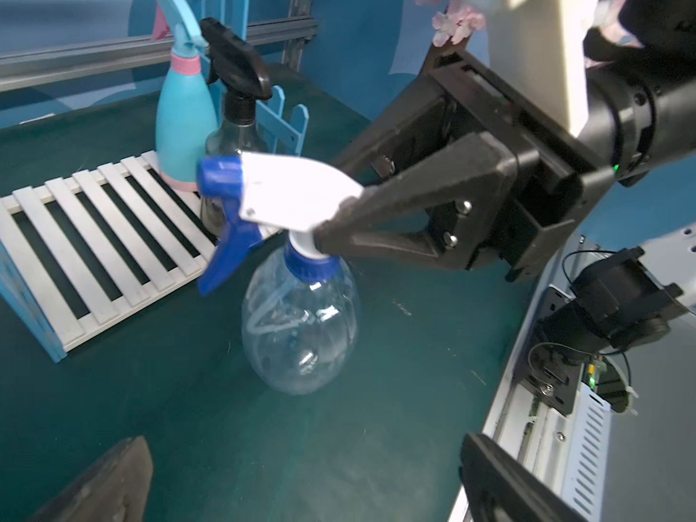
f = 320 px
**What 3D move, in the hand's own frame, puts the fingertips on the dark bottle seen at <236, 129>?
[A] 0.068 m right / 0.047 m up / 0.277 m forward
[B] 0.068 m right / 0.047 m down / 0.277 m forward
[C] 0.068 m left / 0.047 m down / 0.277 m forward
[D] 0.068 m left / 0.047 m up / 0.277 m forward**
D

**How much lateral travel brings the tool tip in line with the light-blue bottle seen at <184, 138>?
[A] 0.144 m left
[B] 0.144 m right**
A

